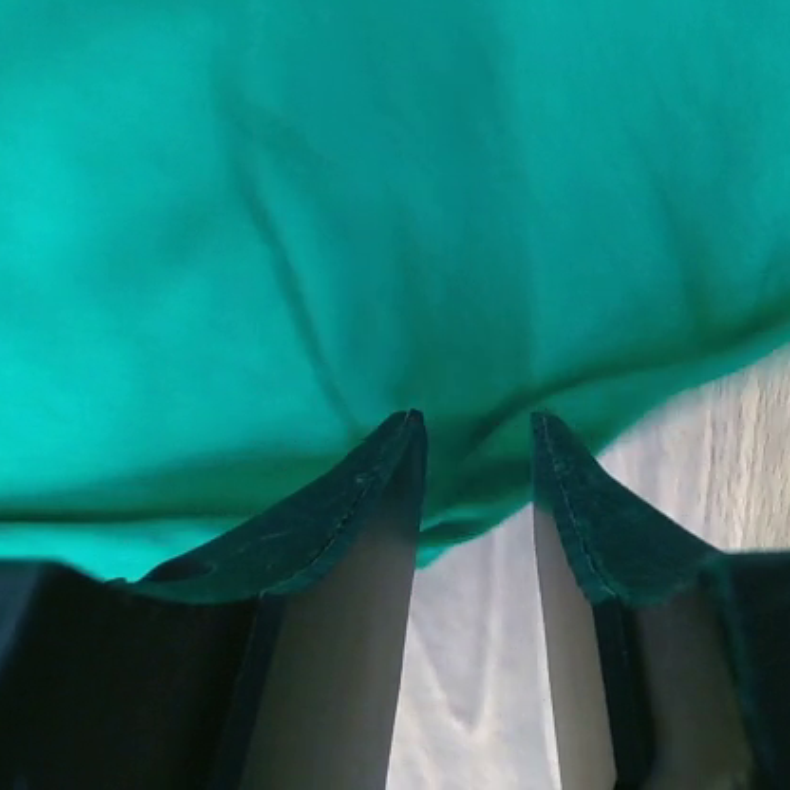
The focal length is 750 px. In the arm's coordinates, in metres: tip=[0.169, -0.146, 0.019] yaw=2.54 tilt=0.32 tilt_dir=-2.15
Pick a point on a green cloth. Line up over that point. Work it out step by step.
Green cloth: pixel (274, 164)
Where the gripper would land: (476, 412)
Offset right in the image ≈ -0.033 m
Offset up in the image ≈ 0.052 m
Image right, in the arm's axes = (cos(yaw), sin(yaw)) = (cos(2.54), sin(2.54)) = (-0.824, 0.566)
Image up, in the arm's axes = (-sin(yaw), cos(yaw)) = (-0.566, -0.824)
Move = offset right · image right + offset up · image up = -0.033 · (-0.824, 0.566) + 0.052 · (-0.566, -0.824) = (-0.002, -0.062) m
Target = tip + move = (0.169, -0.146) + (-0.002, -0.062) = (0.167, -0.208) m
Distance to move = √((-0.002)² + (-0.062)²) = 0.062 m
Lined up before the move (within 0.02 m)? 0.062 ≥ 0.02, so no
